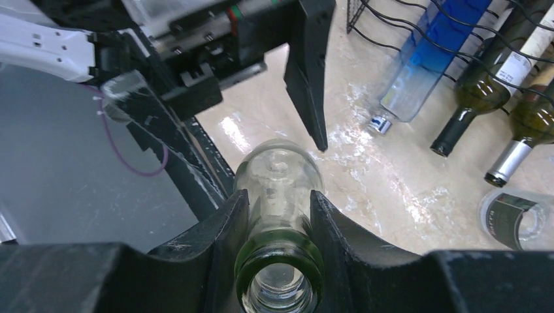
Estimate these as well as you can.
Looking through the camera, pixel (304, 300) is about 108 mm away.
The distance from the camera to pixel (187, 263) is 52 mm.
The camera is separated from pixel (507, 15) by 400 mm.
